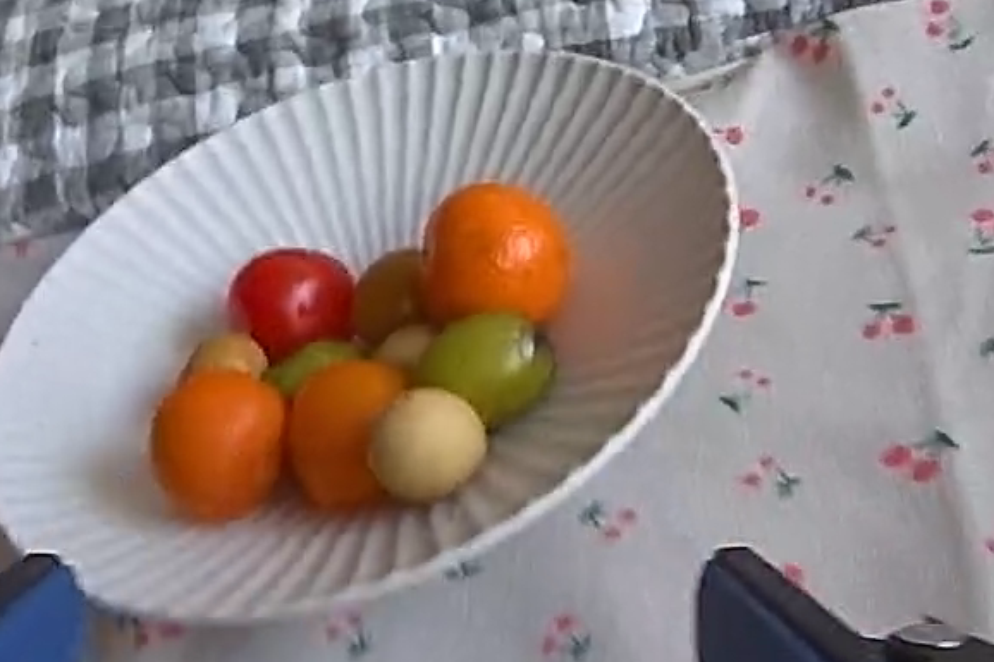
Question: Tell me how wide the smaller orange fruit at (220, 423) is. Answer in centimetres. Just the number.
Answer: 3.3

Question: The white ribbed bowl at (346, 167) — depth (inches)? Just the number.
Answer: 16.3

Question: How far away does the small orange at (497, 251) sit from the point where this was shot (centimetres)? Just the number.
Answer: 32.1

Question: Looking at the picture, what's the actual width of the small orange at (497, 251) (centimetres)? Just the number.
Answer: 3.7

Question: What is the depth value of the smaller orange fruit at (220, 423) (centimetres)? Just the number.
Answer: 30.5

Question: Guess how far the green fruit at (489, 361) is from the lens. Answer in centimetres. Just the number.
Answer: 30.3

